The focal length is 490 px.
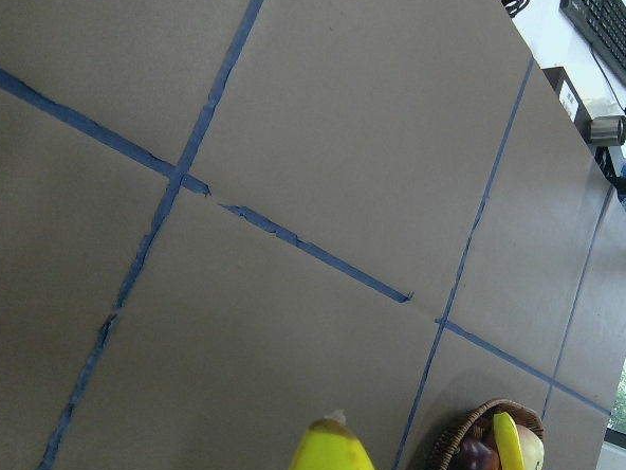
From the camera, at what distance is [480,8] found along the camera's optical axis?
591 mm

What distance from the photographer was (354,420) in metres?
0.52

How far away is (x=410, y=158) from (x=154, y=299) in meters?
0.31

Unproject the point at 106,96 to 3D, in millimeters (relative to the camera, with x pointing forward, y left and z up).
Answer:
(324, 134, 90)

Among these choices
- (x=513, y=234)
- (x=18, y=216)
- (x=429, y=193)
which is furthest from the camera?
(x=513, y=234)

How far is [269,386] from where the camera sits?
439 millimetres

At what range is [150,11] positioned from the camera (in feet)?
1.10

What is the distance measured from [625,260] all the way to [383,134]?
0.84m

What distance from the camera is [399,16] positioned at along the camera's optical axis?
0.50 meters

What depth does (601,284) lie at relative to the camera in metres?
0.98

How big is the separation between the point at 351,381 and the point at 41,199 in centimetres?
34.0

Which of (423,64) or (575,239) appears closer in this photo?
(423,64)

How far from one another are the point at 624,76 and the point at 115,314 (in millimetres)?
1311

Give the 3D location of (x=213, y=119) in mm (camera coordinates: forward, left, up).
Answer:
(375, 76, 88)

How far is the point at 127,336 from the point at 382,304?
0.27m

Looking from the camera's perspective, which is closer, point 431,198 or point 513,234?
point 431,198

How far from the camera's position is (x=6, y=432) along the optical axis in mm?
305

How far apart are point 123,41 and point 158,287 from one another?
16.9 cm

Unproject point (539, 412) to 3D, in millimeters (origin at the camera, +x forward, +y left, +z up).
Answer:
(843, -395, -309)

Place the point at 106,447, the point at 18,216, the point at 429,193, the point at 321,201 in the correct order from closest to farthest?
the point at 18,216 < the point at 106,447 < the point at 321,201 < the point at 429,193

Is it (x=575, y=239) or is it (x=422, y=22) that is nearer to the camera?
(x=422, y=22)

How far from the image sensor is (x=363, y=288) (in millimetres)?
508

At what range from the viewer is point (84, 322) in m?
0.33
